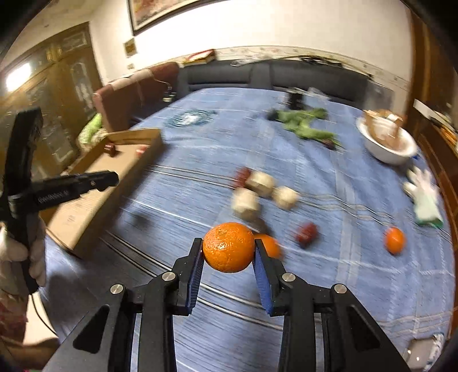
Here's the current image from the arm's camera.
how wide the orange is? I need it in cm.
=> 3.4 centimeters
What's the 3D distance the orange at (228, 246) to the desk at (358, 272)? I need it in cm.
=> 16.0 centimeters
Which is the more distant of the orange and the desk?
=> the desk
